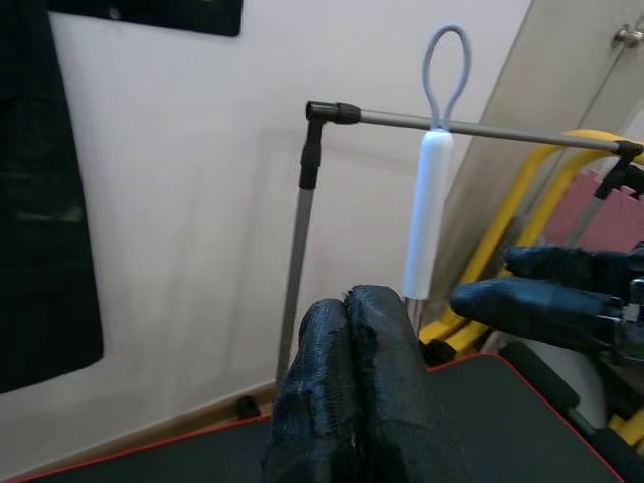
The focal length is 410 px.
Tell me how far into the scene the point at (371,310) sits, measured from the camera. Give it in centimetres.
8.2 cm
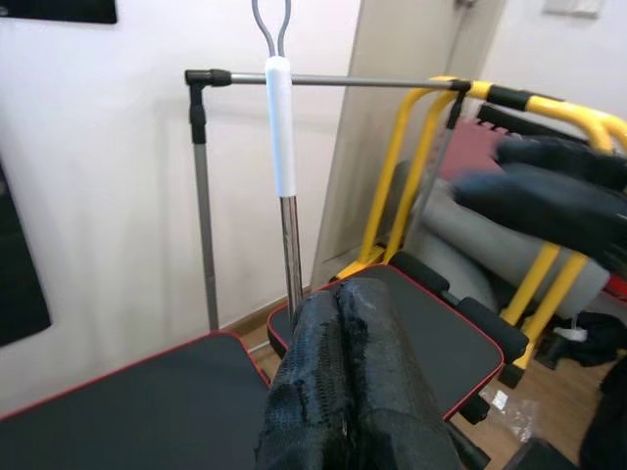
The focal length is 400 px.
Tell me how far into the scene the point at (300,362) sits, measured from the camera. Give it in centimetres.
7.0 cm
